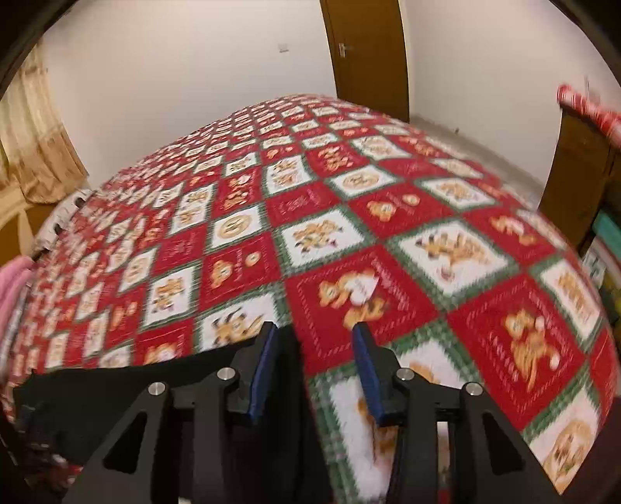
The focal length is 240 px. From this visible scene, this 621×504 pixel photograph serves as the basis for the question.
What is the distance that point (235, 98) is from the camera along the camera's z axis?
1623 millimetres

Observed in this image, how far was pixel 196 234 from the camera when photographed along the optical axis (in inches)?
13.01

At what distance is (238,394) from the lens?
69 millimetres

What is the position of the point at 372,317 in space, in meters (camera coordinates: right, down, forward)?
(0.040, 0.035, 0.154)

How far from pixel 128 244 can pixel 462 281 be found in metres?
0.548

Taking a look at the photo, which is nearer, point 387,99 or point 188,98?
point 188,98

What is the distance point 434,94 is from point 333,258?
2.299m

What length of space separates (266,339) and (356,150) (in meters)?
0.414

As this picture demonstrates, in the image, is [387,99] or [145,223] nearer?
[145,223]

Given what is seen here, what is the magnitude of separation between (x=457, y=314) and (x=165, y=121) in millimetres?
2334

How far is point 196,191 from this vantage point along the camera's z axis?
44.8 centimetres

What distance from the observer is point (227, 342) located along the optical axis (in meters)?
0.180

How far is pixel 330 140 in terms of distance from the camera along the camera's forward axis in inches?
18.92

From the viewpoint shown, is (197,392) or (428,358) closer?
(197,392)

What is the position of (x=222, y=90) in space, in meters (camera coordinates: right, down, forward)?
(-0.762, -1.491, 1.537)

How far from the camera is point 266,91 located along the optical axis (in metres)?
1.663

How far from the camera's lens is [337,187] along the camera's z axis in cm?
32.1
